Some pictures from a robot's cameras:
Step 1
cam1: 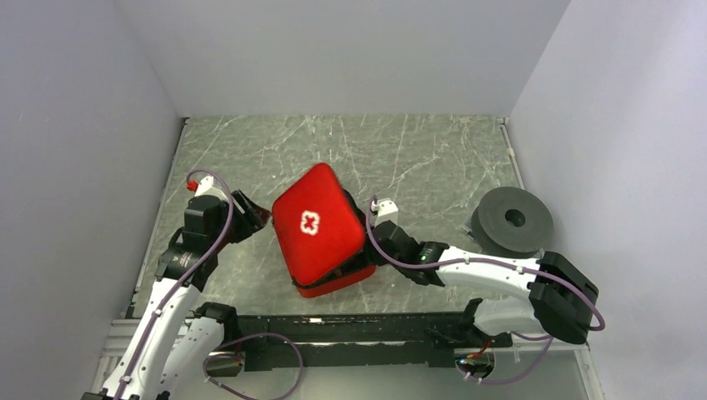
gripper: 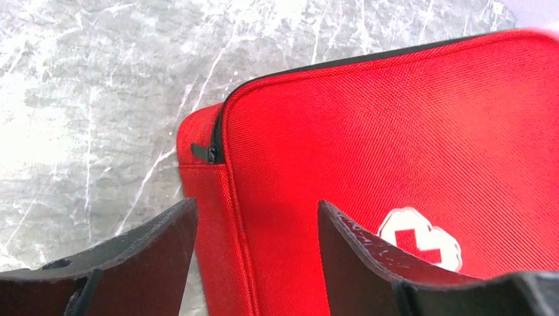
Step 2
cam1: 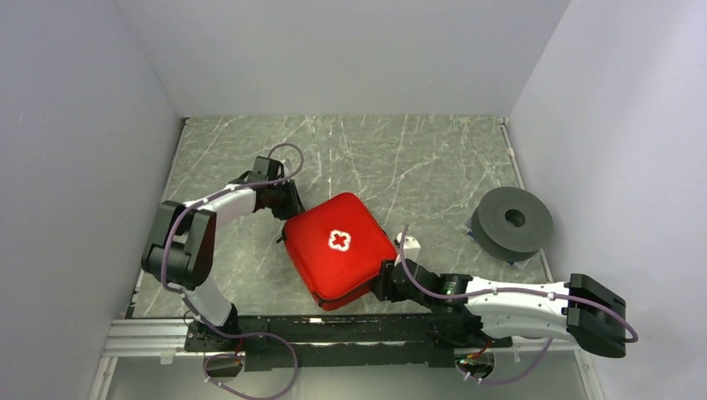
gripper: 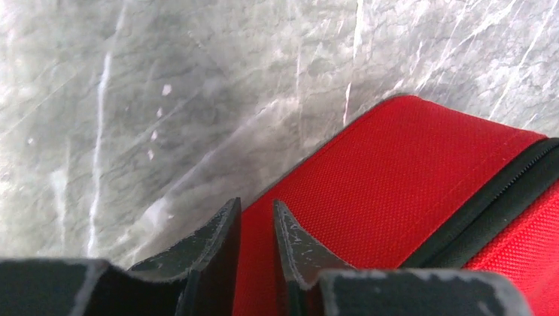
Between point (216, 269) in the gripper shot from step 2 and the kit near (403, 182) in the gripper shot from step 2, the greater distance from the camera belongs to the kit near (403, 182) in the gripper shot from step 2.
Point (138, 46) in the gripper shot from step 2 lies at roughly 4.8 in from the camera.
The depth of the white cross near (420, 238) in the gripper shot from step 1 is 9.5 in.
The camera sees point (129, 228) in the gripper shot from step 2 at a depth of 5.9 in.
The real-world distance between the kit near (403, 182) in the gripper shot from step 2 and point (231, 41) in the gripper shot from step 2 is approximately 4.0 in.
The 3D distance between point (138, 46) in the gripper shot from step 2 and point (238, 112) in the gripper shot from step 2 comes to 2.1 in.
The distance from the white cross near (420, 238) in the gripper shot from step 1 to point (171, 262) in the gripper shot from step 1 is 7.7 in.
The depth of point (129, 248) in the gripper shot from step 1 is 3.3 in.
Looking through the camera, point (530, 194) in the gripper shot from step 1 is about 9.7 in away.
